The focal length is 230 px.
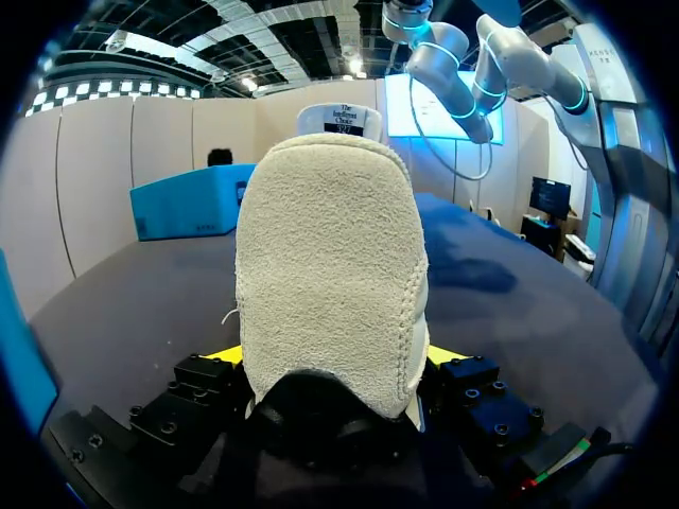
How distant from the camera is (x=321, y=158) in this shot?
2.19 inches

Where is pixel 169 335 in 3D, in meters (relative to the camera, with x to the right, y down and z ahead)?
(-0.145, 0.066, 0.146)

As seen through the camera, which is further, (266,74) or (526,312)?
(266,74)

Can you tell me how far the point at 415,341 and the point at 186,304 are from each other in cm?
22.1

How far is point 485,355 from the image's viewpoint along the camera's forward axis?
4.98 inches

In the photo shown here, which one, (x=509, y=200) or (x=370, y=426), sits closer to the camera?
(x=370, y=426)

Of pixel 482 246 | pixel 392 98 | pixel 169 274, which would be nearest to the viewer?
pixel 169 274

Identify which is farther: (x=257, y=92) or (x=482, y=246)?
(x=257, y=92)

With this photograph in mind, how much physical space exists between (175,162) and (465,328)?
8.646ft

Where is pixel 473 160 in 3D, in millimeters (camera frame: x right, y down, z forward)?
(1333, -969, 1747)

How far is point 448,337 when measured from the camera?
15.0 centimetres

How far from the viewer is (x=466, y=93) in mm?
370

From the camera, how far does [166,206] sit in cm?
38.2

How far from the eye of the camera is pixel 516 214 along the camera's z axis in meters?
1.852

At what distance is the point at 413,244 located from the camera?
60 millimetres

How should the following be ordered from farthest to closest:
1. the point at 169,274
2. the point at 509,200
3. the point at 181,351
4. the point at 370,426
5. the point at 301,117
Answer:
the point at 509,200
the point at 169,274
the point at 301,117
the point at 181,351
the point at 370,426

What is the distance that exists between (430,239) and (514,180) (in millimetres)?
2319

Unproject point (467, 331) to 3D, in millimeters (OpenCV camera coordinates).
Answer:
(105, 58, 154)

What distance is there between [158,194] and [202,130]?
226.2 centimetres

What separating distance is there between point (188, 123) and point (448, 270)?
2711mm

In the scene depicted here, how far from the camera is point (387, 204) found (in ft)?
0.189

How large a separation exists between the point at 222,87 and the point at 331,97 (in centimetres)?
402.2

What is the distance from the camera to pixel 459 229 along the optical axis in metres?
0.425
